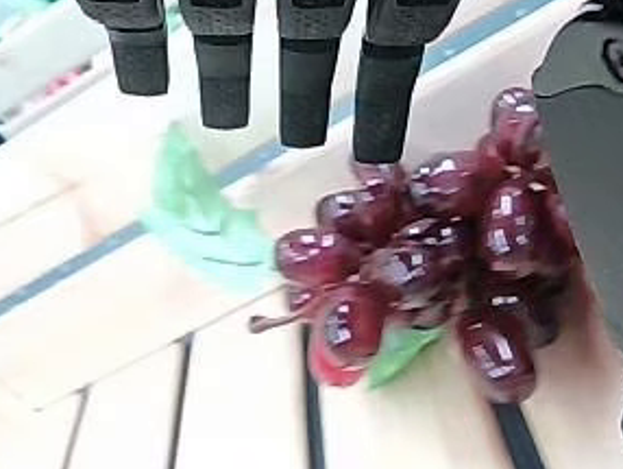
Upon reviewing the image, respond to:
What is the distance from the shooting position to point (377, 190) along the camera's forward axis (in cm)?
24.0

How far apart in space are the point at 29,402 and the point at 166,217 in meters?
0.175

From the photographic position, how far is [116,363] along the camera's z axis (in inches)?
14.21

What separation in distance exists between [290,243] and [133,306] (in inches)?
5.21

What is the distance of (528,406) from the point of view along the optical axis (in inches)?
9.25

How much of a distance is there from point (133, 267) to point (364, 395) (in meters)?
0.130

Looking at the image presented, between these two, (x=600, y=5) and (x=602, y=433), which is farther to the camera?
(x=602, y=433)

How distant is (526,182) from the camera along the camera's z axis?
0.217m

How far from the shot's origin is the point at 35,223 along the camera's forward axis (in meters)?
0.305

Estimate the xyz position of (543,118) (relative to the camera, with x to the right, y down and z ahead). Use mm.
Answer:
(27, -14, 81)

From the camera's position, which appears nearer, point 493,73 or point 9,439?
point 493,73

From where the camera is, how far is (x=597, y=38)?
2.63 inches

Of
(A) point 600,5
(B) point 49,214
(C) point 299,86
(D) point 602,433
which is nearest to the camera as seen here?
(A) point 600,5

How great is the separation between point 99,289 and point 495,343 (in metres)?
0.199

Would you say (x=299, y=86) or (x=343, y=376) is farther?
(x=343, y=376)

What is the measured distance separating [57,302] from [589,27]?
1.022ft

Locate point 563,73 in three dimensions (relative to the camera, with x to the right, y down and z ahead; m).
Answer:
(0.027, -0.018, 0.074)

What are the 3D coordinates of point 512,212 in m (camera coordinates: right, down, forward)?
(0.062, -0.008, 0.213)

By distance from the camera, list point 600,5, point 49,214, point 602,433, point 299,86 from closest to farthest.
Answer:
point 600,5 → point 299,86 → point 602,433 → point 49,214

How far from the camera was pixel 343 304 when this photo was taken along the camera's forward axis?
22.2 cm

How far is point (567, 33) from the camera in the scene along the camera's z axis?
7.0 centimetres

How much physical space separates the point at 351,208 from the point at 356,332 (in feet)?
0.149

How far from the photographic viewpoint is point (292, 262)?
0.239 meters
